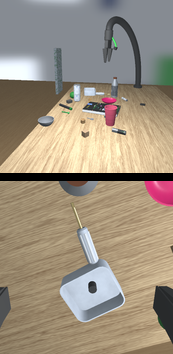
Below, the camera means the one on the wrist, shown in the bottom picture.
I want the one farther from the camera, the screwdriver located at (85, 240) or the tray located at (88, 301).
My answer is the tray.
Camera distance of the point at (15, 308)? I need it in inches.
About 19 inches.
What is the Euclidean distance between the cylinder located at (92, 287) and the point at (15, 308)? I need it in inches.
I get 8 inches.
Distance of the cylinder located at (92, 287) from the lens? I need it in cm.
It's roughly 42 centimetres from the lens.
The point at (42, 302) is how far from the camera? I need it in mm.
Somewhere near 464 millimetres.
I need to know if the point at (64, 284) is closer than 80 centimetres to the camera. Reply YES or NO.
YES
